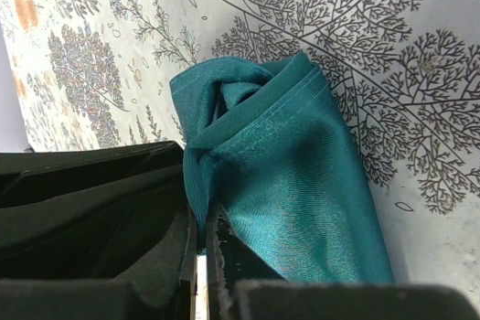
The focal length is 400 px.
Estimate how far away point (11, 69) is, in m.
0.541
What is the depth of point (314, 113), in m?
0.121
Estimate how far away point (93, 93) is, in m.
0.315
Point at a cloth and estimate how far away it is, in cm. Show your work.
Position in the image: (272, 158)
Edge pixels: (189, 200), (358, 154)
Apparent size = √((358 − 189)² + (200 − 154)²) = 175 px
Real size ≈ 5.6 cm
Depth = focal length × real size ÷ apparent size = 400 × 5.6 ÷ 175 = 12.8 cm
